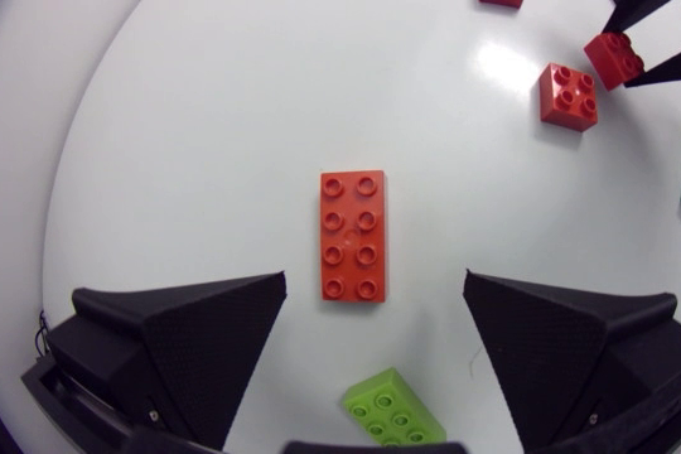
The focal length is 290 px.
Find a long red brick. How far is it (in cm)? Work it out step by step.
Position in the image: (352, 236)
Opposite edges: (352, 172), (352, 302)
Apparent size = 302 - 172 = 130 px
True size ~ 6.2 cm
Distance from the camera = focal length * true size / apparent size = 290 * 6.2 / 130 = 13.8 cm
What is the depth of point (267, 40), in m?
0.174
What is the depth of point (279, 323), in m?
0.156
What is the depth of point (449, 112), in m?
0.151
